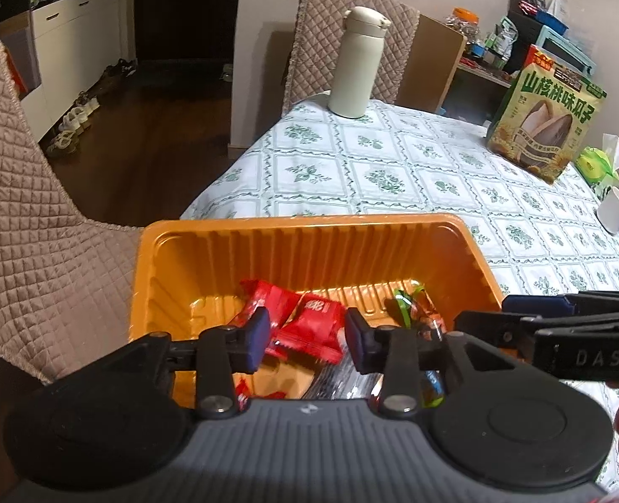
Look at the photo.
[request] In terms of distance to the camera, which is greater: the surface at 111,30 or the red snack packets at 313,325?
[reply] The surface at 111,30 sits farther back.
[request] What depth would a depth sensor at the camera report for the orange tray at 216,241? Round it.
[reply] Depth: 9 in.
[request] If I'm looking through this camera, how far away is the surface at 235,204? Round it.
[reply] That's 13 in.
